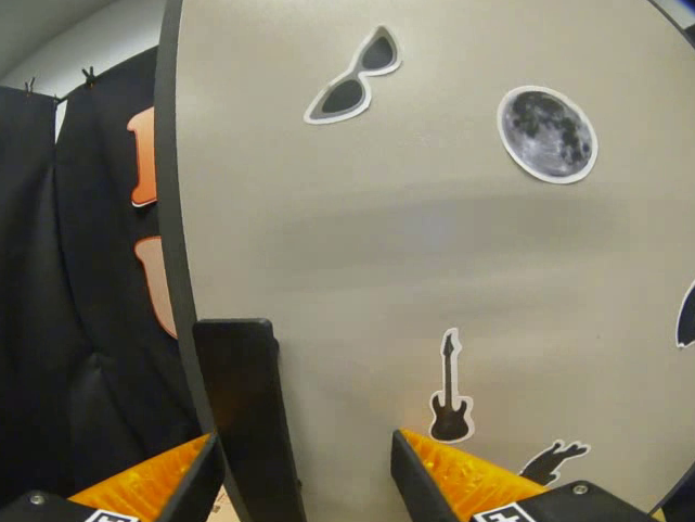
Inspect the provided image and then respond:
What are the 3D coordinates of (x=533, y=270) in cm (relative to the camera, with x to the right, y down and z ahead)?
(6.9, 0.3, 11.8)

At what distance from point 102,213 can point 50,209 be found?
19.2cm

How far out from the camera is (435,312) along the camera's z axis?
12.5 cm

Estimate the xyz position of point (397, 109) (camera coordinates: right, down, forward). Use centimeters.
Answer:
(2.0, -6.5, 12.0)

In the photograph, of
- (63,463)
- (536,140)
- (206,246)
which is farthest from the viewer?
(63,463)

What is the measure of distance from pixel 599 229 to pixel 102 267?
96.6cm

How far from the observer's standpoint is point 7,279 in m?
0.57

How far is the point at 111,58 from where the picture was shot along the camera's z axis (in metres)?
0.79

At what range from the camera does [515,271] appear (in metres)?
0.12

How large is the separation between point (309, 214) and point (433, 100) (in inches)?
2.71

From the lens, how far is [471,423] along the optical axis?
126 millimetres

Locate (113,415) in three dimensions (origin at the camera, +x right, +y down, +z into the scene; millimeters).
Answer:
(-614, 459, 703)

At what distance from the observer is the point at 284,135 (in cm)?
12.7

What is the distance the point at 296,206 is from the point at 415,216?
0.04 meters

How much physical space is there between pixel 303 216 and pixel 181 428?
0.93 m

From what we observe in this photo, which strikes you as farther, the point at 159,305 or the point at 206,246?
the point at 159,305

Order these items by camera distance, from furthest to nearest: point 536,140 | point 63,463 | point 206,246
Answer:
point 63,463 > point 206,246 > point 536,140

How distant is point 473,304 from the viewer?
12.3 centimetres

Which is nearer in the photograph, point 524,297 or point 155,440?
point 524,297

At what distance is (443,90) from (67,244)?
100.2 centimetres

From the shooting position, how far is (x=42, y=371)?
59.4 cm

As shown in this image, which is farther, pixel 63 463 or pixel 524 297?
pixel 63 463

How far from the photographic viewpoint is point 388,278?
126 mm
